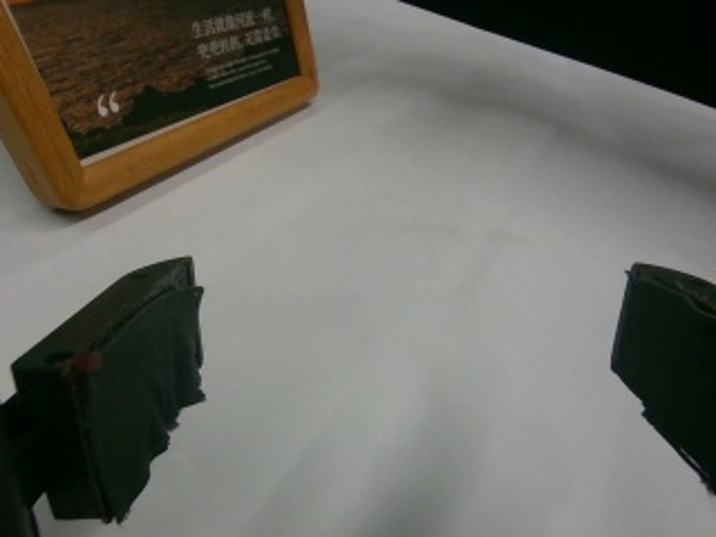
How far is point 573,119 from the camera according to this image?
0.366 meters

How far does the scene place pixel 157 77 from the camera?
0.206 metres

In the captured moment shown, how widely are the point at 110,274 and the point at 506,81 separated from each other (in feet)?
1.142

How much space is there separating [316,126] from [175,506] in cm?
21.6

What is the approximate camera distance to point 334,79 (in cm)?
33.9

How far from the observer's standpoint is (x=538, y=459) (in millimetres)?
148

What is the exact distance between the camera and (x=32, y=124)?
0.167 m

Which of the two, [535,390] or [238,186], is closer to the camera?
[535,390]

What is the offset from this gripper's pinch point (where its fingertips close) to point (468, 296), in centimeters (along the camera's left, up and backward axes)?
(-3.4, -0.4, -8.4)

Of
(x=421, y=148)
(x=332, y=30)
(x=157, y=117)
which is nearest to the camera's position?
(x=157, y=117)

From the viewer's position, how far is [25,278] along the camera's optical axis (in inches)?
6.51

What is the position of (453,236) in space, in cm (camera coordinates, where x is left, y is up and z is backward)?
(-4.5, 1.5, -22.7)

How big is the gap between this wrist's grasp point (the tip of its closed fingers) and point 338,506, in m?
0.059

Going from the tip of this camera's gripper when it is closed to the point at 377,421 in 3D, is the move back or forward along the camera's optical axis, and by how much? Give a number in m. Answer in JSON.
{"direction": "forward", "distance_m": 0.035}

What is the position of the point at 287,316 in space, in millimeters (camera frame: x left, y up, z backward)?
(25, -17, -173)

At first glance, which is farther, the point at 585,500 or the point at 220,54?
the point at 220,54

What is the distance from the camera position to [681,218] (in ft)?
0.924

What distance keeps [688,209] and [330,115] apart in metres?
0.225

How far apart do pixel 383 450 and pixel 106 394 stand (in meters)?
0.095

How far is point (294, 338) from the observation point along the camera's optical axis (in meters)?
0.166

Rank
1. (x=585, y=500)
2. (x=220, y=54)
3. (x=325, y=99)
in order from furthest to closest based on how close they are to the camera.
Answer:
(x=325, y=99), (x=220, y=54), (x=585, y=500)

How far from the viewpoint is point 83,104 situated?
180 millimetres

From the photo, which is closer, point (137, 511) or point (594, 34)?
point (137, 511)

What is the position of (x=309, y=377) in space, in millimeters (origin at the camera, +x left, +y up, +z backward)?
(15, -35, -156)

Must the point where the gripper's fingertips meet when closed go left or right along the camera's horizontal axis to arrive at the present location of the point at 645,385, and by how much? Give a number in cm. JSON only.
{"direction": "right", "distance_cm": 4.0}

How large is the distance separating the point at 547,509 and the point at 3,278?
0.615 feet

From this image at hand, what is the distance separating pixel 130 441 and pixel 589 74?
0.509 m
